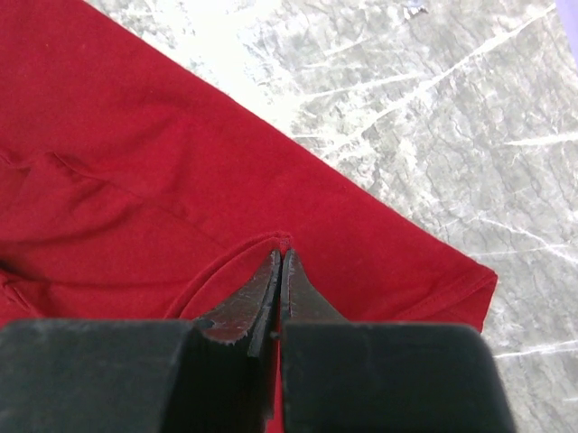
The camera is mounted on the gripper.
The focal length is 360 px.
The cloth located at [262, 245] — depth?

23 cm

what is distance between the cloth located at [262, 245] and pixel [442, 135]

14 cm

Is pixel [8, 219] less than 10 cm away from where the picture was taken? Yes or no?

No

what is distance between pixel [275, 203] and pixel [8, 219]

16 cm

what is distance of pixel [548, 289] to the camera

25 cm

